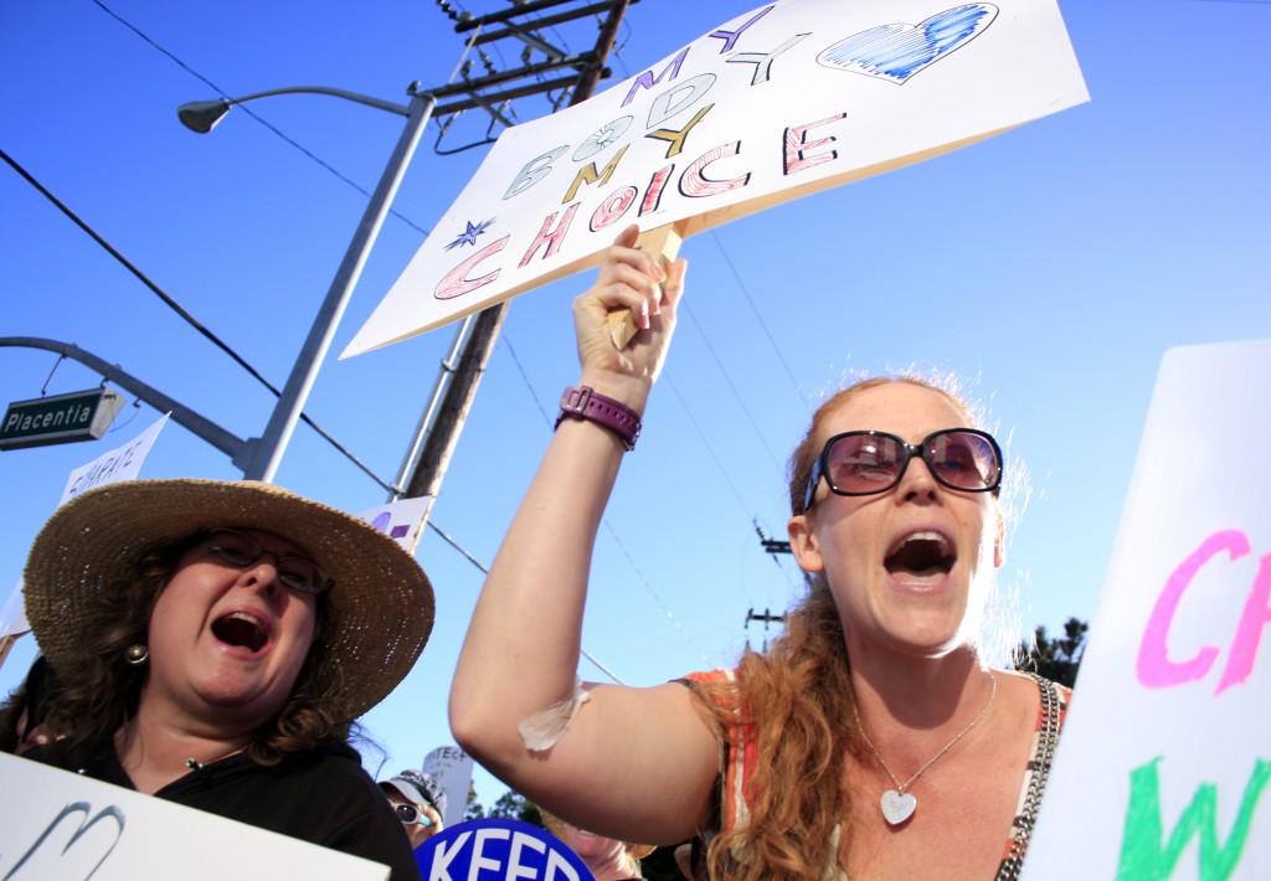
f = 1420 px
<question>What distance is the silver necklace from the camera at in cm?</question>
<answer>It's roughly 106.1 cm from the lens.</answer>
<question>Say how far the spot at pixel (931, 510) is from the silver necklace at (898, 796). Report lengths in cm.</question>
<answer>It's about 21.6 cm.</answer>
<question>distance from camera to the wristwatch in cm?</question>
<answer>Roughly 104.7 cm.</answer>
<question>Depth to the eyeglasses at (895, 454), please. Report lengths in cm.</question>
<answer>Roughly 112.3 cm from the viewpoint.</answer>
<question>What's the range from the camera to the straw hat in cm?</question>
<answer>I'd estimate 135.6 cm.</answer>
